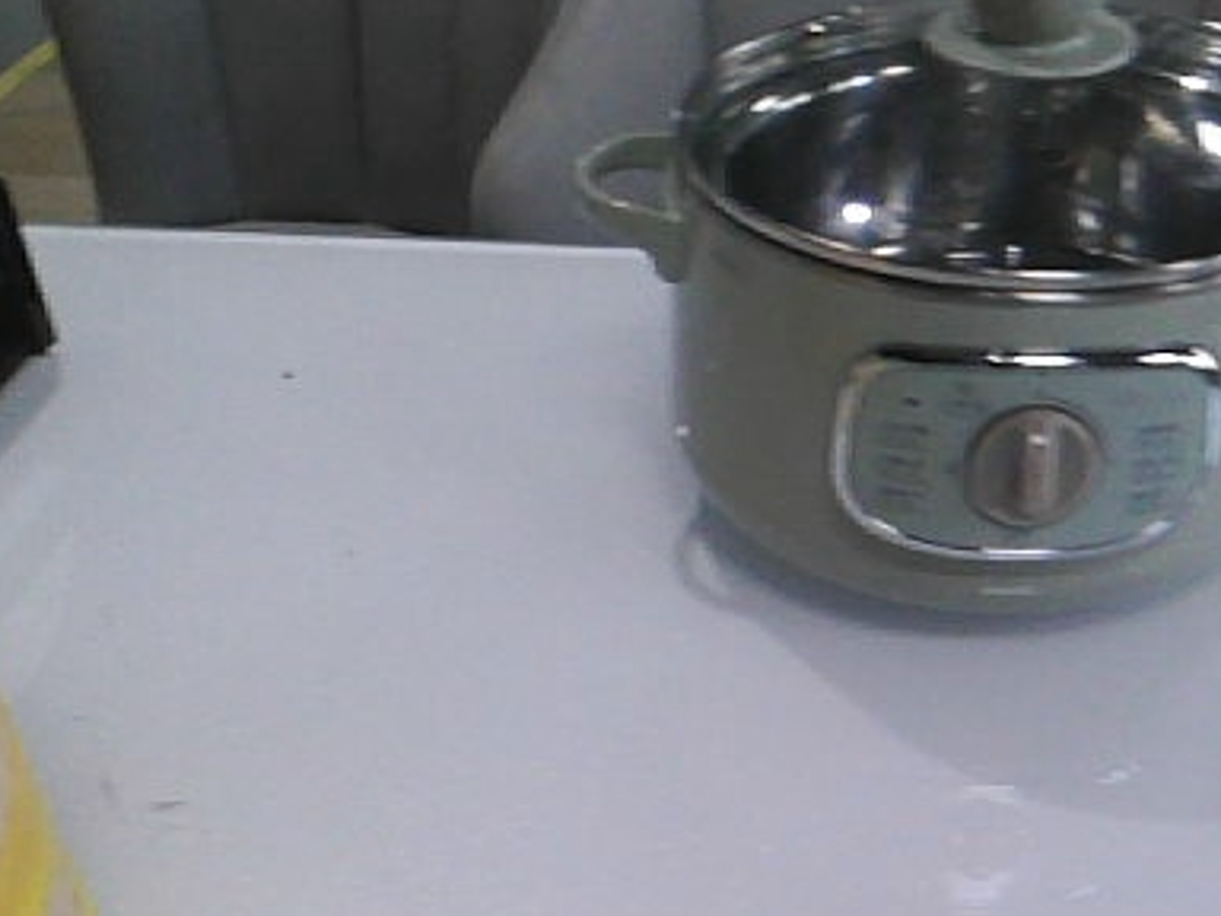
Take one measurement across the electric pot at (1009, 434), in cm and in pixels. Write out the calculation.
Physical size ≈ 21.3 cm
Edge pixels: (792, 564), (1122, 17)
Size in pixels = √((1122 − 792)² + (564 − 17)²) = 639 px
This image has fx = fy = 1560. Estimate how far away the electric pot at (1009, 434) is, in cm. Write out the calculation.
Distance = focal length × physical size ÷ size in pixels = 1560 × 21.3 ÷ 639 = 52.0 cm
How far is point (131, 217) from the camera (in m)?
1.403
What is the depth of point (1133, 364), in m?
0.471
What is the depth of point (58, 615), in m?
0.565
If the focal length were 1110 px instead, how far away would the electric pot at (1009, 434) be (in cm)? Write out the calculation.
Distance = focal length × physical size ÷ size in pixels = 1110 × 21.3 ÷ 639 = 37.0 cm
